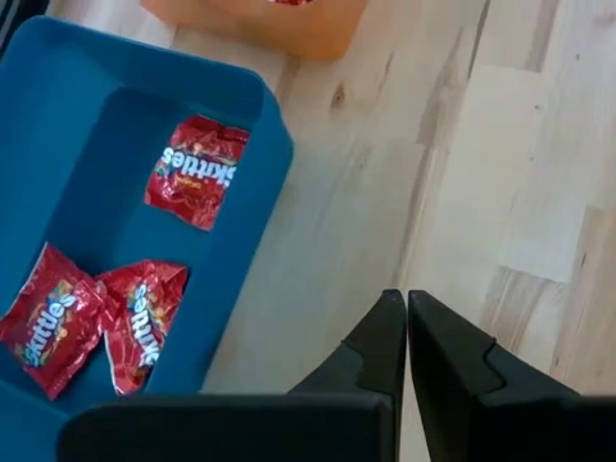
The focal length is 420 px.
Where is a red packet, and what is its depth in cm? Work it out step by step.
Pixel: (46, 327)
Edge pixels: (22, 363), (85, 274)
Apparent span = sqrt((85 - 22)^2 + (363 - 274)^2) = 109 px
True span: about 7.7 cm
Distance = focal length * true span / apparent span = 420 * 7.7 / 109 = 29.7 cm
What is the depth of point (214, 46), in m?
0.312
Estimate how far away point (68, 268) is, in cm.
28.6
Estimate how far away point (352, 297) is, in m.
0.262
